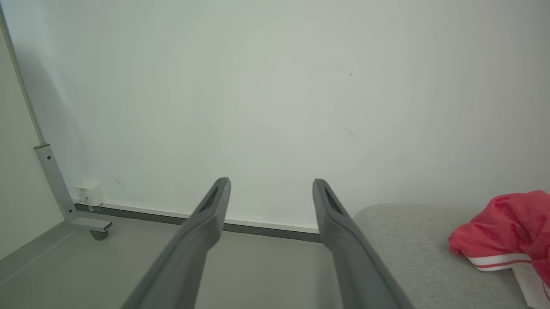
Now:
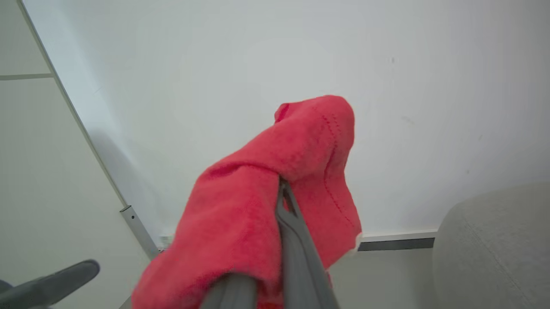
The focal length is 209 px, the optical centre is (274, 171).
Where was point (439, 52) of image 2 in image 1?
[388, 81]
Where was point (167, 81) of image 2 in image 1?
[126, 17]
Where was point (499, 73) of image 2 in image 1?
[426, 112]
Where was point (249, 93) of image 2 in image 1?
[215, 60]
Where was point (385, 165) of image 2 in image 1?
[321, 165]
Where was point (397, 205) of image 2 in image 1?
hidden
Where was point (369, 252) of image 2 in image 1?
[290, 239]
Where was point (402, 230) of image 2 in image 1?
hidden
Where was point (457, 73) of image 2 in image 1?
[396, 103]
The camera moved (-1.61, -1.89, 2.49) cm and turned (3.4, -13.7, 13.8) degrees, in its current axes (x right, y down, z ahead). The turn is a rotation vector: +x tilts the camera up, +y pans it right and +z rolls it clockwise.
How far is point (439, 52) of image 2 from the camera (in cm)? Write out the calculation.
Match in image 1: (388, 81)
Lens distortion: too large to triangulate
Depth by eye ≈ 46.3 cm
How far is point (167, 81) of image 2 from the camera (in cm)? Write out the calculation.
Match in image 1: (126, 17)
Lens distortion: too large to triangulate
Depth by eye ≈ 69.5 cm
